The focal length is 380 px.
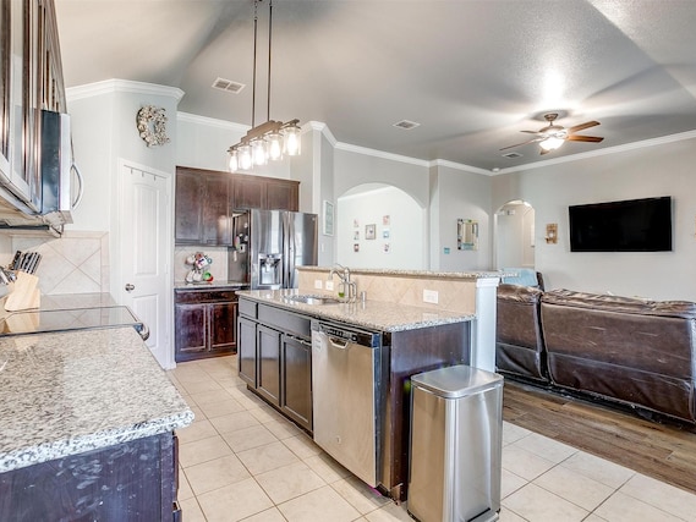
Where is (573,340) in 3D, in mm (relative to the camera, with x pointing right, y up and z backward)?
(1898, -670, -3237)

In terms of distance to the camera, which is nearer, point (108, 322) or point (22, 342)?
point (22, 342)

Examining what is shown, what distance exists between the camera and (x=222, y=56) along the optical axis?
3.50 m

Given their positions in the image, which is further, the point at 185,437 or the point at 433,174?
the point at 433,174

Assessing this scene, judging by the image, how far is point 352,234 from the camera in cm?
995

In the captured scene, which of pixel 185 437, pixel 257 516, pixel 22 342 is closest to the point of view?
pixel 22 342

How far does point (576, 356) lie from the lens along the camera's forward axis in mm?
3251

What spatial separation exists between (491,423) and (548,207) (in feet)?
19.7

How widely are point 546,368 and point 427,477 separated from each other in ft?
7.37

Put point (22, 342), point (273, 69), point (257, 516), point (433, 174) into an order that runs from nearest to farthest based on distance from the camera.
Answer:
point (22, 342) → point (257, 516) → point (273, 69) → point (433, 174)

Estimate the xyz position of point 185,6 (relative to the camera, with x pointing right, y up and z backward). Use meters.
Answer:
(-1.10, 1.72, -2.60)

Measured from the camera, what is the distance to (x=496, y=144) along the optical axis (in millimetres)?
5960

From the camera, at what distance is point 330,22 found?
3.00m

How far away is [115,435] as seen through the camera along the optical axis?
70 centimetres

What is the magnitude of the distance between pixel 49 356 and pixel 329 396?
55.9 inches

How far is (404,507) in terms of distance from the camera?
6.41ft

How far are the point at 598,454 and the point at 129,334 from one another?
112 inches

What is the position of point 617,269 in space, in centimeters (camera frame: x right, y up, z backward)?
(415, -13, -593)

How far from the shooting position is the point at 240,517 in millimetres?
1853

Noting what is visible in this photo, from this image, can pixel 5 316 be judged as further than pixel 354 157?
No

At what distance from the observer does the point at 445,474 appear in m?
1.70

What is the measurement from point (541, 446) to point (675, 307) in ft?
4.57

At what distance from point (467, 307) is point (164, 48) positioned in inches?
122
